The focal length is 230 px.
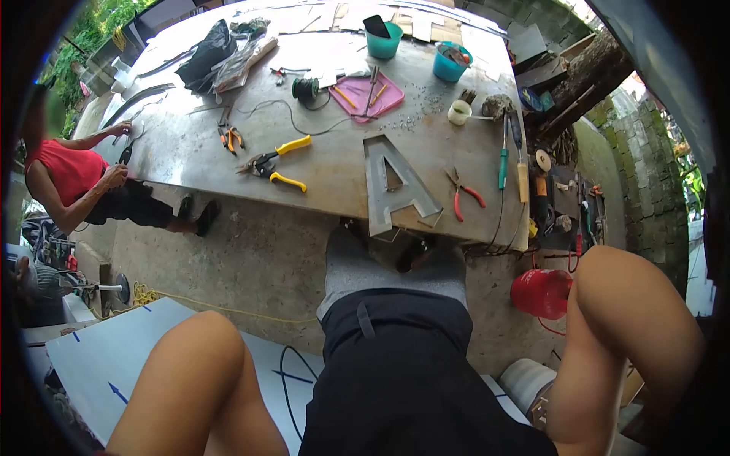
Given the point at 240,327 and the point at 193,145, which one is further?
the point at 240,327

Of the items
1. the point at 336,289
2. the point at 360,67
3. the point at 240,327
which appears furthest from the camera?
the point at 240,327

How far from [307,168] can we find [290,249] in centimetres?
81.5

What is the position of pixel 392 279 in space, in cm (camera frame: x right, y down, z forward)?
(7.1, 14.6, 62.3)

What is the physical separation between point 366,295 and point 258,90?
747 mm

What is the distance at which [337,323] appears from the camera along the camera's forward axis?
0.517 m

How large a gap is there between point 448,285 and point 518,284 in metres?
1.011

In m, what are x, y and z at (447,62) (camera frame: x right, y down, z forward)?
(0.257, -0.520, 0.574)

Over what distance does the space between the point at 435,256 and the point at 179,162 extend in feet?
3.360

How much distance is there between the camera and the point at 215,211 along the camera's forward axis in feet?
4.297

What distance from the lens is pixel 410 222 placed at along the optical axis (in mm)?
598

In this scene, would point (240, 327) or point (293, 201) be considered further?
point (240, 327)

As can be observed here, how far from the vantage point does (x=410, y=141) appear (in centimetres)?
64.0

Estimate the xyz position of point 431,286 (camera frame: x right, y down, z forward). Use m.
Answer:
(0.177, 0.166, 0.607)

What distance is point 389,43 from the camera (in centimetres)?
62.1

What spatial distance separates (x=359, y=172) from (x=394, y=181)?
0.093m

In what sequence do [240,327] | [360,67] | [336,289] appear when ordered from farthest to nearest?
[240,327]
[360,67]
[336,289]

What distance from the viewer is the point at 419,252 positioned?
4.141ft

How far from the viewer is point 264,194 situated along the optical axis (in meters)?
0.605

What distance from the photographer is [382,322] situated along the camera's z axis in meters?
0.468

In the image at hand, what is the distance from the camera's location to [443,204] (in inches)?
24.11

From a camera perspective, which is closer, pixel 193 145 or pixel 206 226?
pixel 193 145

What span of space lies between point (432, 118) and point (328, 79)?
35.9cm
